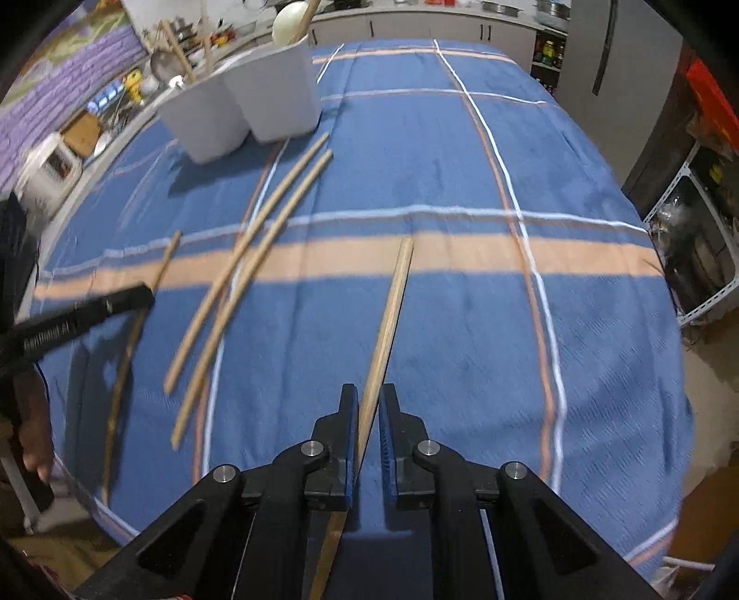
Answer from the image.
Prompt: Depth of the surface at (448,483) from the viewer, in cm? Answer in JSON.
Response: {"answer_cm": 6.6}

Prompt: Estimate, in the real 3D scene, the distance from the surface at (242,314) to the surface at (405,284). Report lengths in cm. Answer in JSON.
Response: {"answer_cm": 9.6}

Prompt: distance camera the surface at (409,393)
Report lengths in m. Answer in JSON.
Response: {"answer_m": 0.130}

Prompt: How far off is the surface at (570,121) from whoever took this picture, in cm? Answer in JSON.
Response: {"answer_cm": 20.0}

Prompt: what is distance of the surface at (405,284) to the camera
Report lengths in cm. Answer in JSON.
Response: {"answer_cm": 15.1}

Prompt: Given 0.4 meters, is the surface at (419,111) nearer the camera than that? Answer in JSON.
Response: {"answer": true}

